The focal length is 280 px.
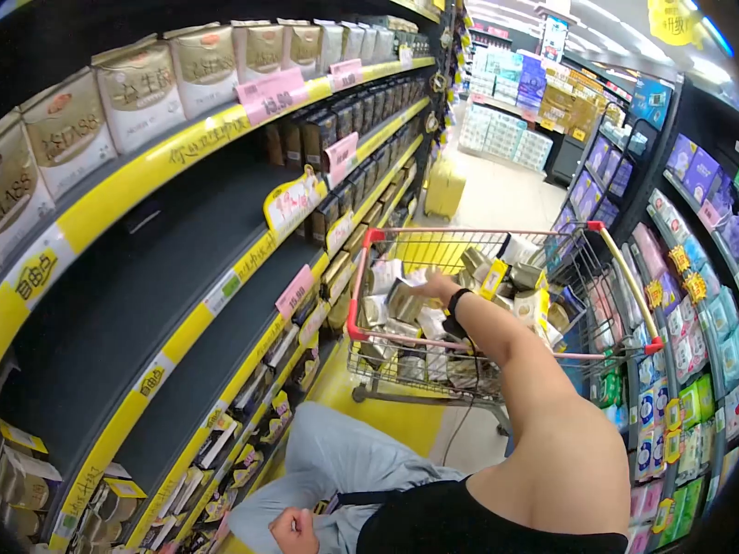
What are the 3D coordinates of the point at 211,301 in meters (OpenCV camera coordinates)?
(-0.247, 0.041, 0.395)

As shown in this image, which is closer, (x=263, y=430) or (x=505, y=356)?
(x=505, y=356)

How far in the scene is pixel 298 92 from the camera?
378mm

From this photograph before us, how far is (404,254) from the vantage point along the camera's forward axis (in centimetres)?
173.0

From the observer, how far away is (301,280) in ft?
2.402

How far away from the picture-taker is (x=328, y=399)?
3.566 feet

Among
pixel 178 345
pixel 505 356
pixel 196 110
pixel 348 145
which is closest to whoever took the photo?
pixel 196 110

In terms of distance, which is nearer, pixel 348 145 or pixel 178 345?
pixel 178 345

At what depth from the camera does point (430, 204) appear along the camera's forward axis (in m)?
1.903

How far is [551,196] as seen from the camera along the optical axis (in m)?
2.424

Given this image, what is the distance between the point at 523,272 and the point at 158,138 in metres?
0.817

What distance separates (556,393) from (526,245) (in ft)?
1.936

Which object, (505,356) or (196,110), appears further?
(505,356)

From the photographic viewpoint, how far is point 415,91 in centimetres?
107.2

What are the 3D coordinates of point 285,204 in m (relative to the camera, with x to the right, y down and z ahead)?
(-0.163, -0.141, 0.523)

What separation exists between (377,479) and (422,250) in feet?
4.528

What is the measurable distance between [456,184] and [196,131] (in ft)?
5.670

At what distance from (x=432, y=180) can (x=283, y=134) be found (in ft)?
4.485

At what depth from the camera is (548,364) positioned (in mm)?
319

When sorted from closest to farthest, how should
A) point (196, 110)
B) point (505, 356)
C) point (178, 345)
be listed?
point (196, 110)
point (178, 345)
point (505, 356)

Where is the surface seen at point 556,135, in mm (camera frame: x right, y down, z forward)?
(2036, -1470, 2270)

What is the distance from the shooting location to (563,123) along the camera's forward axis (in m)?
2.087

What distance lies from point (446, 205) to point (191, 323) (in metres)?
1.793
